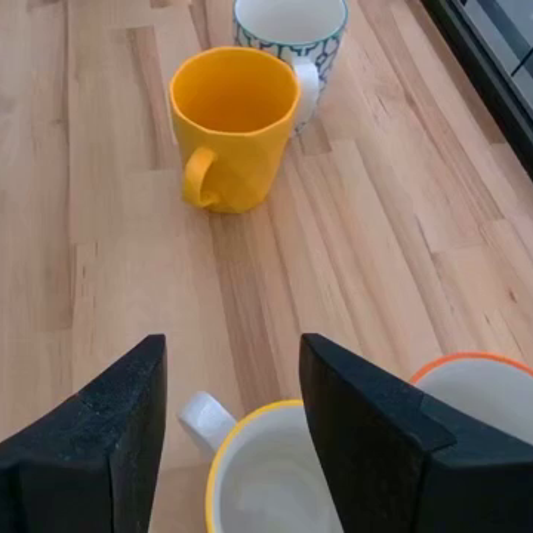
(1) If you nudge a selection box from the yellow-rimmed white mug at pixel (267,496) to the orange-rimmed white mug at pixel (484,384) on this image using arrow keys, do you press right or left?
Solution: Right
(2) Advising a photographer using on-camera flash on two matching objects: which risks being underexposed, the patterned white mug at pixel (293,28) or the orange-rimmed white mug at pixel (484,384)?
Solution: The patterned white mug
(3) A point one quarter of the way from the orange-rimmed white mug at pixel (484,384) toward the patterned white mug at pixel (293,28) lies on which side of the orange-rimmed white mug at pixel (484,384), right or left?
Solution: Left
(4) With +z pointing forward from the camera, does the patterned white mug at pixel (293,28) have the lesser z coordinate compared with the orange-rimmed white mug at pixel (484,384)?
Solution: No
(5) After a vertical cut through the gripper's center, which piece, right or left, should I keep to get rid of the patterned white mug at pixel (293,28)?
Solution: Left
